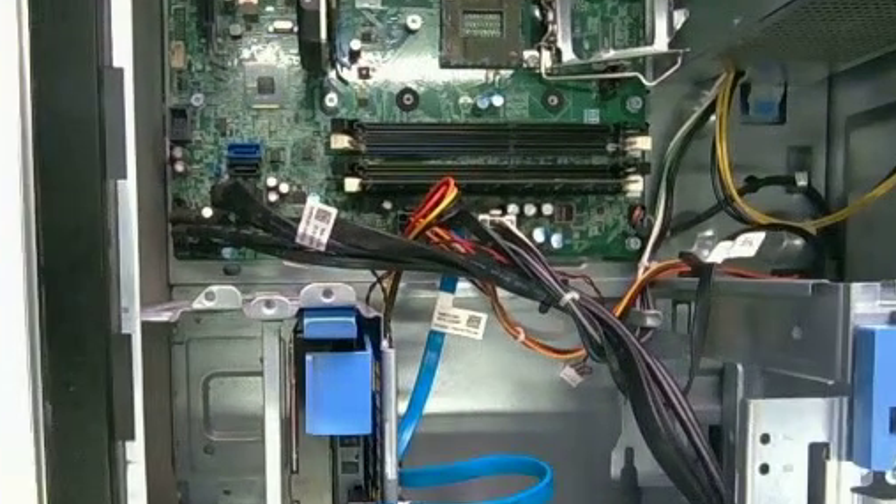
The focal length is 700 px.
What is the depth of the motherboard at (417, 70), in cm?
35.0
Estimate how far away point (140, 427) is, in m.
0.21
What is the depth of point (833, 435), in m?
0.23
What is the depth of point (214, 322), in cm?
36.7
